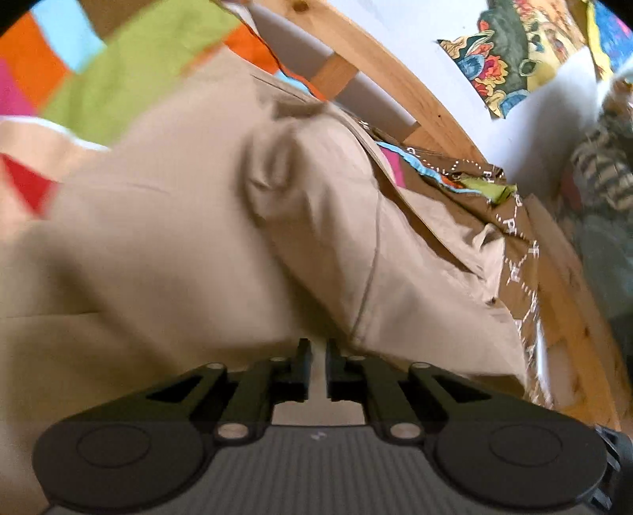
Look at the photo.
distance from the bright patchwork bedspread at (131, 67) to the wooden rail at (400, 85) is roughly 14.9 in
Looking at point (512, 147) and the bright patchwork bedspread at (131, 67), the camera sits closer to the bright patchwork bedspread at (131, 67).
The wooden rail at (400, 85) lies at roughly 14.8 in from the camera.
